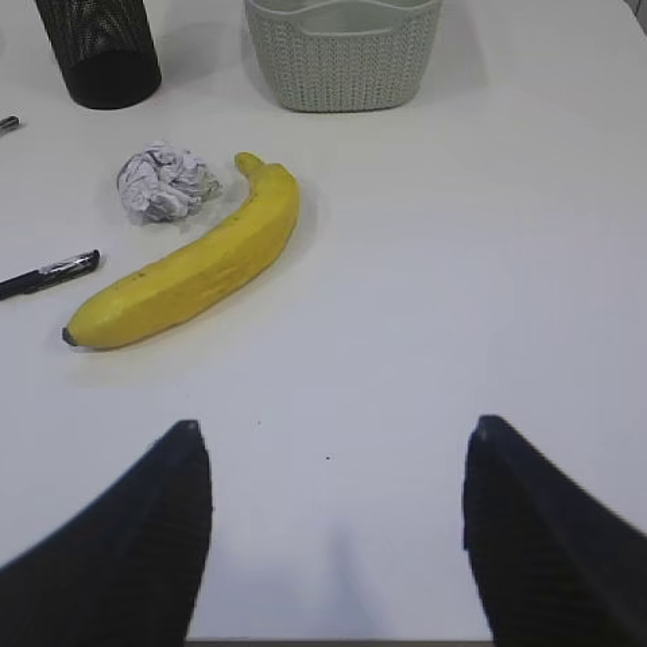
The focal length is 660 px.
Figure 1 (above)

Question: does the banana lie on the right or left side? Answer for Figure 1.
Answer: left

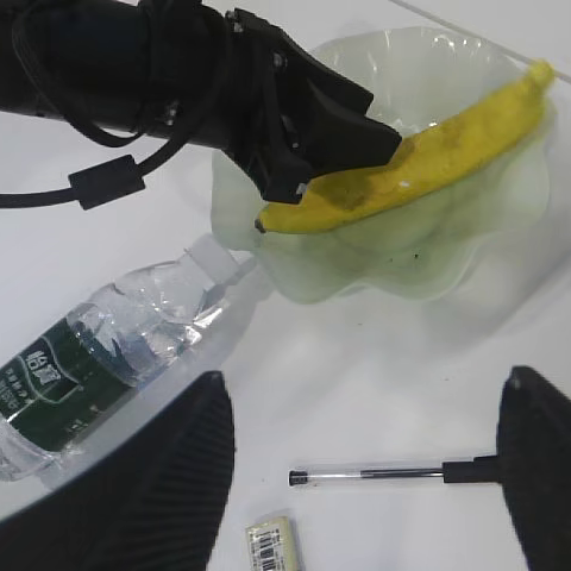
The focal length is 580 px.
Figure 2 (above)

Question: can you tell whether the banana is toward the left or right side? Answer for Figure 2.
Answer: right

